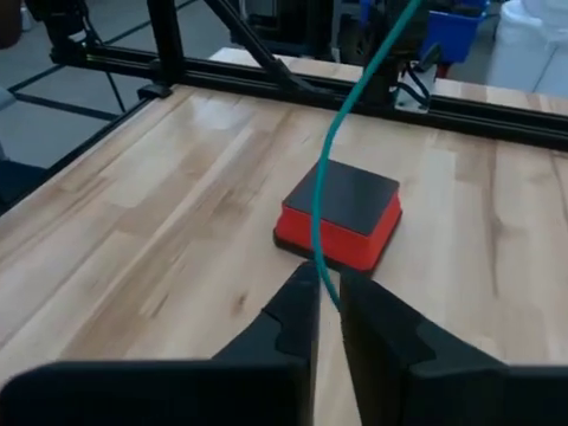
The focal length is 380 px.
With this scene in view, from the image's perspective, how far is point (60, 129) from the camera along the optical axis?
1946 millimetres

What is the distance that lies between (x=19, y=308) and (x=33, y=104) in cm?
221.8

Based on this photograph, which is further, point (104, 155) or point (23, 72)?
point (23, 72)

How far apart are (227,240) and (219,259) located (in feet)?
0.089

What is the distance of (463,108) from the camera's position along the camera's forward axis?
0.593m

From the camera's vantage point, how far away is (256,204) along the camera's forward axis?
46.2 cm

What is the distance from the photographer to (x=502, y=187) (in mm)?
478

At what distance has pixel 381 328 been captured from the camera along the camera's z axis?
0.231 feet

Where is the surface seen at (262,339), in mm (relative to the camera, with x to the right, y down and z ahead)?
(-4, 21, 64)

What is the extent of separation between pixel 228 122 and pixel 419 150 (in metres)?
0.289

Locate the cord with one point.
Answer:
(317, 204)

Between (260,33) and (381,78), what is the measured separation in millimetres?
2258

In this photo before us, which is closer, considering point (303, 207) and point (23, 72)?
point (303, 207)

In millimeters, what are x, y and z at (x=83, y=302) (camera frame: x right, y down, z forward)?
(-189, 84, 364)

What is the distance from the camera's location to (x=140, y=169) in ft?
1.683

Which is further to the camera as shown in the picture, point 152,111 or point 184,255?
point 152,111

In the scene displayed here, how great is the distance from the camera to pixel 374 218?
1.198ft

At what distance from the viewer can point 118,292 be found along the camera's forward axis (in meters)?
0.371
